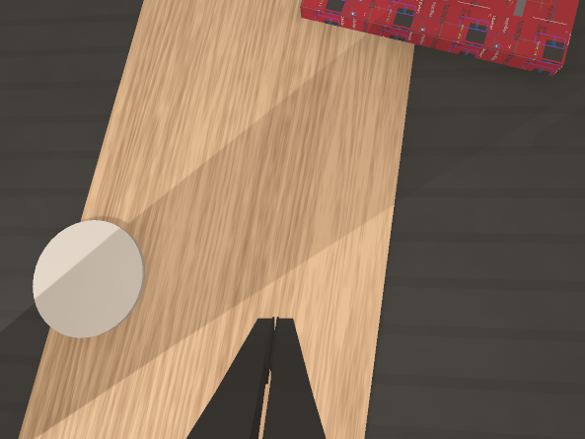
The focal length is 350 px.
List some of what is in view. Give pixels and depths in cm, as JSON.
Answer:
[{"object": "coaster", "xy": [89, 278], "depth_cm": 28.4}]

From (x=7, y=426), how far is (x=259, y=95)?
32.8 centimetres

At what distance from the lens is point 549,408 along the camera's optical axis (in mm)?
237

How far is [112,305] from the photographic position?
27.8cm

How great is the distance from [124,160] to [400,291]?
251 mm

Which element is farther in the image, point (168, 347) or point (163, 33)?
point (163, 33)

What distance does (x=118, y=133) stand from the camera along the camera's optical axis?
0.309 meters

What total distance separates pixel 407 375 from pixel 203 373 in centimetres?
14.9

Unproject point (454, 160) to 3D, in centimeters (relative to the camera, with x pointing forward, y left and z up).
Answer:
(27.5, -12.8, 4.7)

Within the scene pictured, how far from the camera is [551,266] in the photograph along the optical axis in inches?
9.96

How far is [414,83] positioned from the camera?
0.290m

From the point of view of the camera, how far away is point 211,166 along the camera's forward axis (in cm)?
29.4

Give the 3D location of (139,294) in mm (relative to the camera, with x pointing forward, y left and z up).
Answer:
(278, 120, -59)

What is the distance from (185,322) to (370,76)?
24.9cm

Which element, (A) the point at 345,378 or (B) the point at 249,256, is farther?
(B) the point at 249,256

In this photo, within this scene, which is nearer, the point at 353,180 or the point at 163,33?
the point at 353,180

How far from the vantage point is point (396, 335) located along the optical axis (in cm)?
25.6

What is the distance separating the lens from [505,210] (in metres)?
0.264
